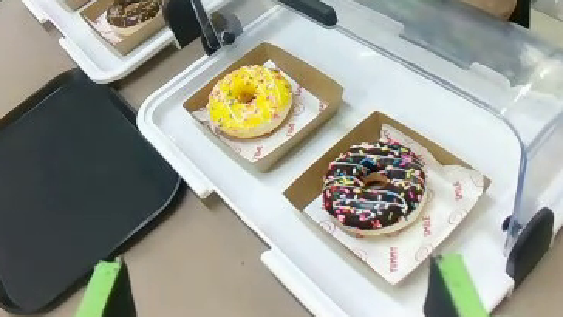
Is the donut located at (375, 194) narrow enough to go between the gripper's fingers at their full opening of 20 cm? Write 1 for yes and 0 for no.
1
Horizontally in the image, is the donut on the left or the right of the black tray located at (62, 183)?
right
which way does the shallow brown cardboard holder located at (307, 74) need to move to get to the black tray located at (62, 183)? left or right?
left
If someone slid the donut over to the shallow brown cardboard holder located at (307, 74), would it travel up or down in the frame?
up
